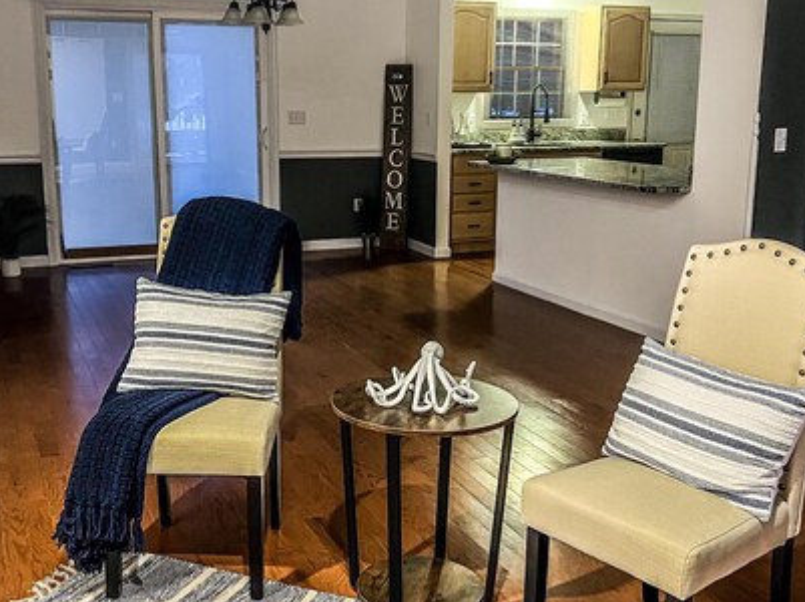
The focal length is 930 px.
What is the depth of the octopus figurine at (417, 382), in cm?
233.8
